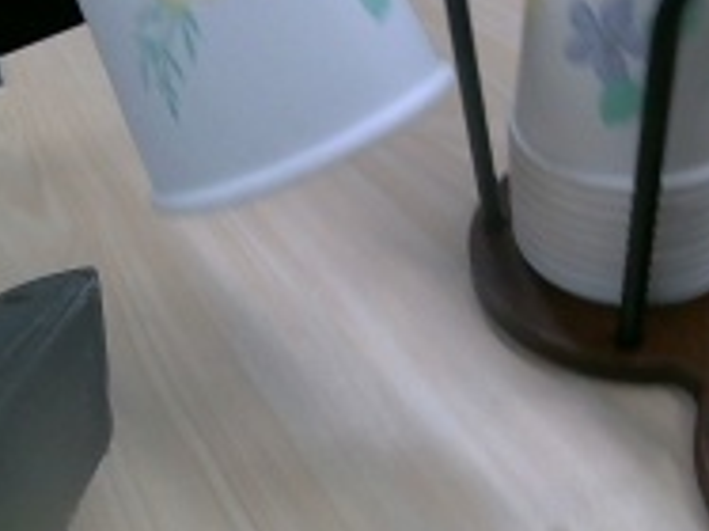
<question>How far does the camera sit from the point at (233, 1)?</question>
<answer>It's roughly 14.1 cm from the lens.</answer>
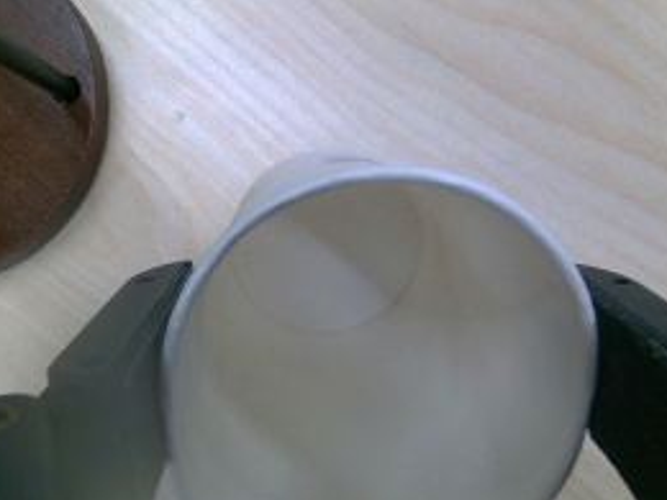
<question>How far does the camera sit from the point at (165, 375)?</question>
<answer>It's roughly 7.2 cm from the lens.</answer>
